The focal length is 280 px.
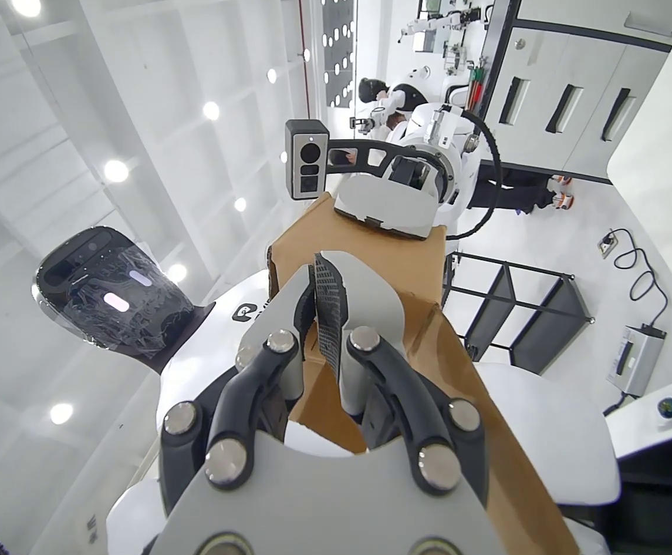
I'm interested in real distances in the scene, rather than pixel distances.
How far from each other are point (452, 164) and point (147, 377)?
4.924 meters

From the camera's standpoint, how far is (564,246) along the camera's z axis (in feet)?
6.517

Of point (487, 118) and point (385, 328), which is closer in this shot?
point (385, 328)

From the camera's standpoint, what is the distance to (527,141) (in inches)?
31.81

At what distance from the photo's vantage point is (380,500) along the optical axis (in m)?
0.053

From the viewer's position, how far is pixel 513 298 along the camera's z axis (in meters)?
1.588

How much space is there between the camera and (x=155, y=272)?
0.473 m

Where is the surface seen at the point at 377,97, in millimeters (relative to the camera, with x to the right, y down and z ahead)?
(294, -1354, 2076)

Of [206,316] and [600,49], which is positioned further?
[600,49]

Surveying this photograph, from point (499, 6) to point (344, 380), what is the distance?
3.769ft

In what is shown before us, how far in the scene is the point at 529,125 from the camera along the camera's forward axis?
2.548 feet

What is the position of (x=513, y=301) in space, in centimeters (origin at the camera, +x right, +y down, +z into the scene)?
(99.6, 14.1, 157.8)

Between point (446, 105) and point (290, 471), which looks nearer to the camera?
point (290, 471)

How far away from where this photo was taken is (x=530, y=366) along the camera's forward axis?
2.059m

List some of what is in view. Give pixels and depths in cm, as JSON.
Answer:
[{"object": "cardboard", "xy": [419, 263], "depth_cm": 13.8}]

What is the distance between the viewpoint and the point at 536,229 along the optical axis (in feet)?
7.923

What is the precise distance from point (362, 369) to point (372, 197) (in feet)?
0.369

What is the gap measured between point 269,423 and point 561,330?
2.281m
